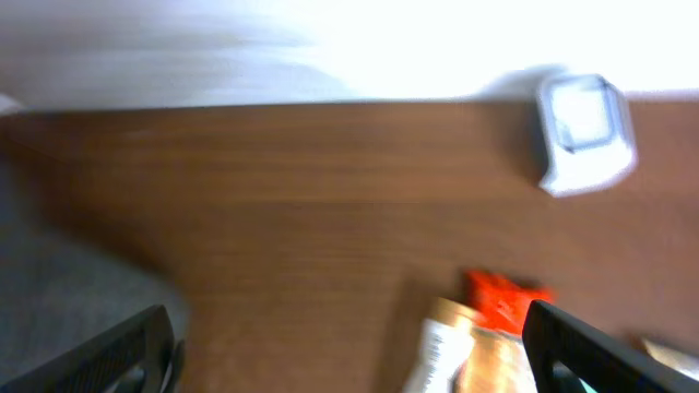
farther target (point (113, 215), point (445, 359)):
point (113, 215)
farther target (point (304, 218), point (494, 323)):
point (304, 218)
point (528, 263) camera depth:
436mm
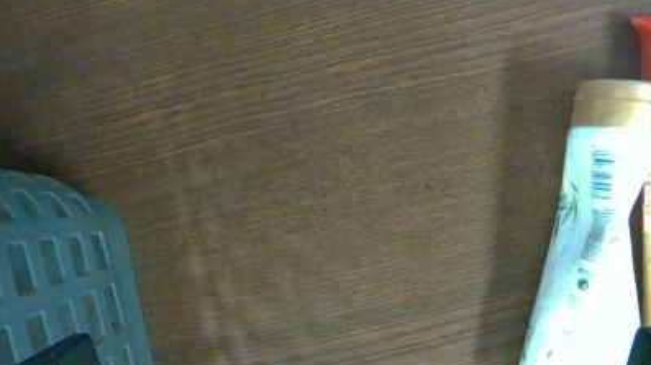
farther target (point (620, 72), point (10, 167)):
point (10, 167)
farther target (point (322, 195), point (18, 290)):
point (322, 195)
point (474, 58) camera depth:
329mm
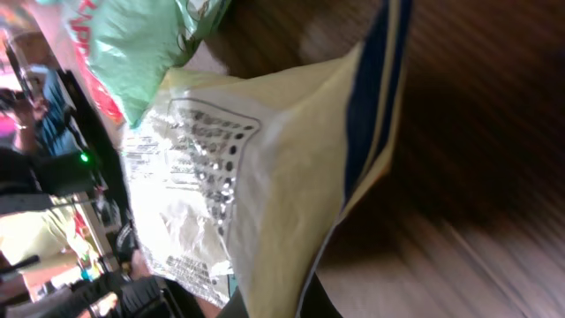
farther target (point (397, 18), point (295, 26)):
point (295, 26)
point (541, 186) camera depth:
62mm
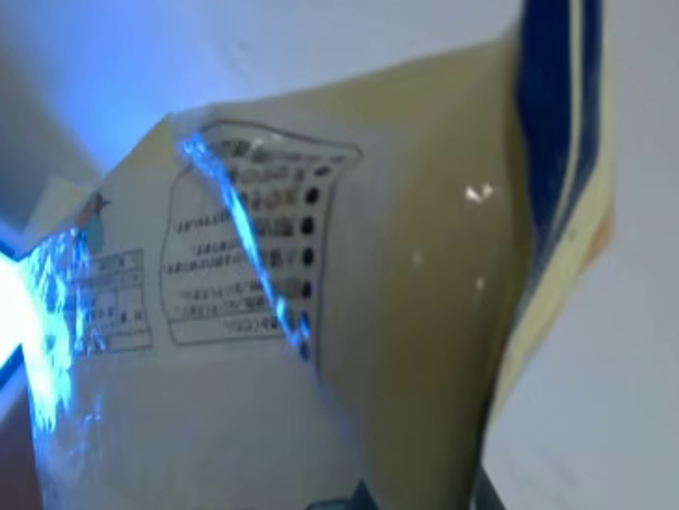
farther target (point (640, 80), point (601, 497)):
point (601, 497)
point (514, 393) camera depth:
289mm
